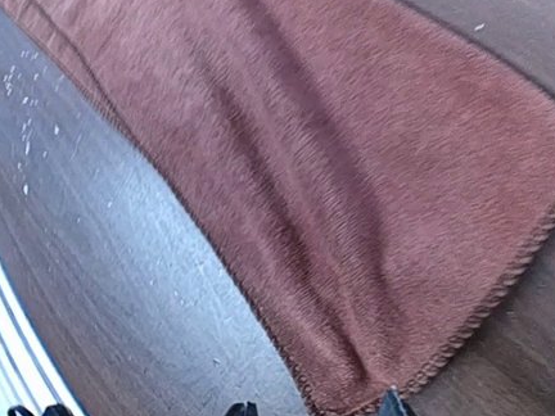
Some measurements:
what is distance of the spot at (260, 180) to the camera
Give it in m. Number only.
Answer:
0.197
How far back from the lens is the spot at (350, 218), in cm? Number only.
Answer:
17.5
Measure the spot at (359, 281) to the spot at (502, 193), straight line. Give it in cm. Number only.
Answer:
6.6
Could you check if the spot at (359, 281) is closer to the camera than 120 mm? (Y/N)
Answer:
N
